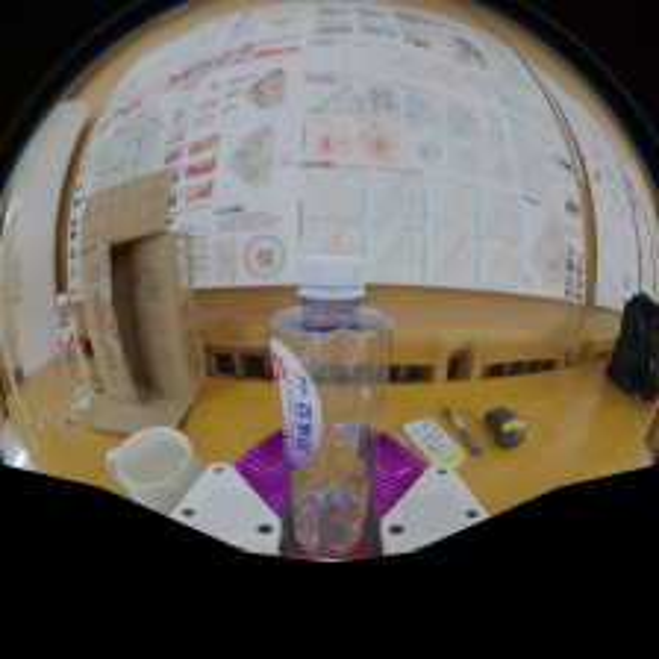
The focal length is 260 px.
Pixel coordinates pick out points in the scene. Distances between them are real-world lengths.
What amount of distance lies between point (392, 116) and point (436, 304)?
0.42 m

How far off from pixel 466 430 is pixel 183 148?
79.9 cm

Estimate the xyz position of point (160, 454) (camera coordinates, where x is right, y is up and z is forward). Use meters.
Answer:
(-0.169, -0.126, 0.191)

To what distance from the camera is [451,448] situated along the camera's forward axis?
304 mm

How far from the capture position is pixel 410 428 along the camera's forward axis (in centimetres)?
35.9

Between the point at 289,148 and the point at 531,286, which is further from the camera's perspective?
the point at 531,286

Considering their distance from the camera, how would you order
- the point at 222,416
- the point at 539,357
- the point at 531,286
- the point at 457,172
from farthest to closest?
the point at 539,357 > the point at 531,286 > the point at 457,172 > the point at 222,416

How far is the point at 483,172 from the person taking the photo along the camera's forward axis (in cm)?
40.3

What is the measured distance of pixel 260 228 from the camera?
45.7cm

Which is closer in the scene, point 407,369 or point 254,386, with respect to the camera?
point 254,386

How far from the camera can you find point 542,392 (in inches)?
16.13

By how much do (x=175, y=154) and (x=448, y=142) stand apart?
619 millimetres

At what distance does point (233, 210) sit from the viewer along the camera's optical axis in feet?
1.47

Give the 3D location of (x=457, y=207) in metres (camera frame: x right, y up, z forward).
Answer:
(0.259, 0.246, 0.435)

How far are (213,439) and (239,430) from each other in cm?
4.5

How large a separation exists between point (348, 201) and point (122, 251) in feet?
1.43

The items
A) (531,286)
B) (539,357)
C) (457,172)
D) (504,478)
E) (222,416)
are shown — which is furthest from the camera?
(539,357)

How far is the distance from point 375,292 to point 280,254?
0.654ft

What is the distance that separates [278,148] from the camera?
16.22 inches

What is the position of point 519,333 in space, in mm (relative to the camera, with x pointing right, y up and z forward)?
(476, -14, 517)

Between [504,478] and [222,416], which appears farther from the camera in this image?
[222,416]

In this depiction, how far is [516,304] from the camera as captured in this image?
498mm

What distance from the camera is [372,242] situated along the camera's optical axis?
1.527 ft
